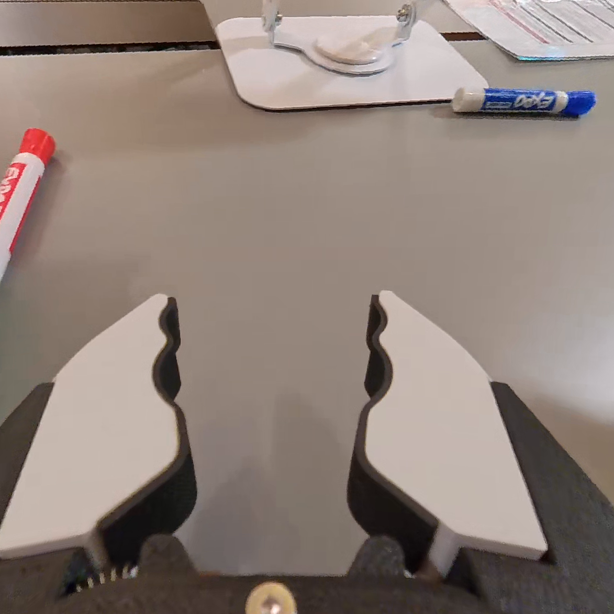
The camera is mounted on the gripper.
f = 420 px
1. How far does the red marker at pixel (7, 208) sit from the blue marker at pixel (524, 102)? Answer in centimeters. Format: JSON
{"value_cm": 38.7}
2. Find how much deeper the blue marker at pixel (524, 102) is than the red marker at pixel (7, 208) in this image. Answer in centimeters. Format: JSON
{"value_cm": 14.9}
3. Tell me the distance between the camera and the spot at (149, 238). Answer in centimeters. Format: JSON
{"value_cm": 24.1}
4. Distance from the spot at (123, 499) to the spot at (91, 424)? Answer in centimeters. Format: JSON
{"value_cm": 1.9}
5. Do you think the spot at (465, 29) or the spot at (220, 102) is closer to the camera? Format: JSON
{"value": "spot at (220, 102)"}
6. Now determine: the spot at (529, 100) or the spot at (29, 206), which is farther from the camera? Format: JSON
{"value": "spot at (529, 100)"}
7. Depth estimate for the spot at (91, 424), please. Answer in centimeters. Format: JSON
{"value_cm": 7.6}
8. Tell me how far into the scene the spot at (123, 499) sits, measured from the camera. Answer in centimeters. Format: JSON
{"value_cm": 6.3}
